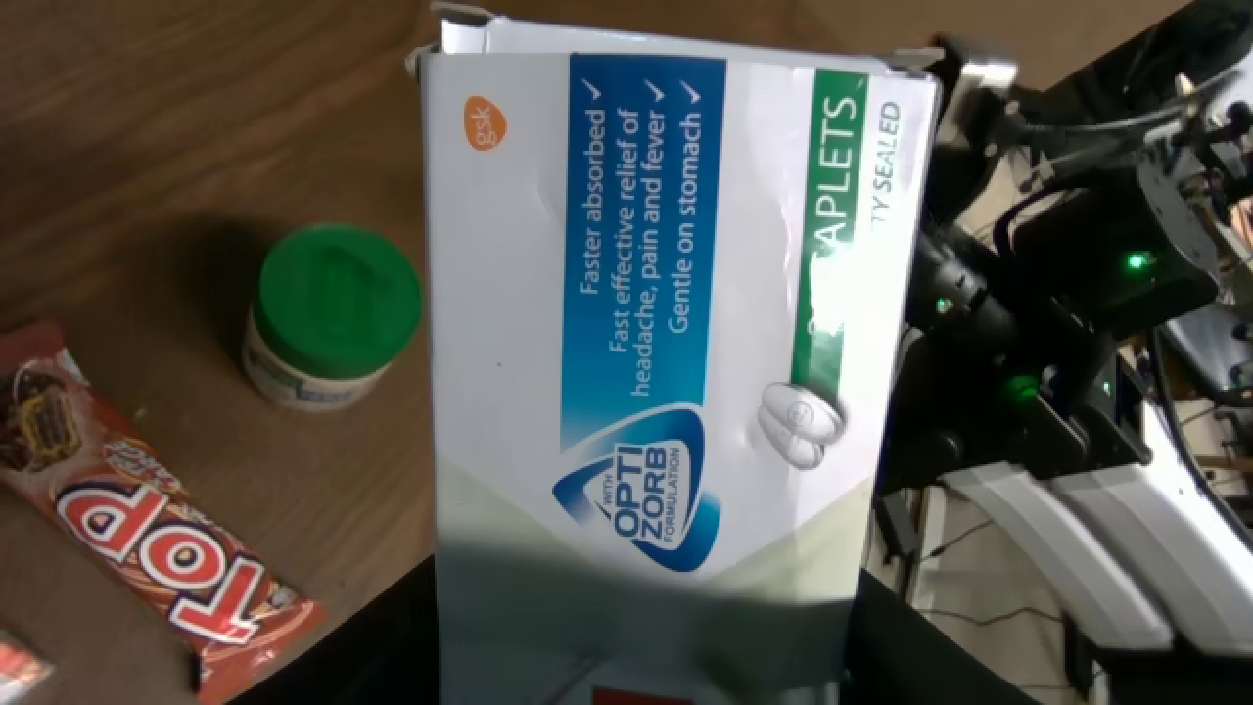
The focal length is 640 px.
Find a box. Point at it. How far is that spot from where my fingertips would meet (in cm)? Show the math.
Where the fingertips would meet: pixel (625, 578), depth ≈ 9.5 cm
Box: pixel (676, 194), depth ≈ 6.6 cm
Ahead = object depth − fingertip depth = 6.6 − 9.5 = -2.9 cm
Right of the fingertips ≈ 0.6 cm
Down from the fingertips ≈ -5.0 cm
Total distance = √(ahead² + right² + down²) = √((-2.9)² + 0.6² + (-5.0)²) = 5.8 cm
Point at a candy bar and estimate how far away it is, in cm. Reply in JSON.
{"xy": [81, 467], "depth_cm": 25.0}
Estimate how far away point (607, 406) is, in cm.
7.1
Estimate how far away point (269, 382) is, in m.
0.292
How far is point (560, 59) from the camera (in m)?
0.064
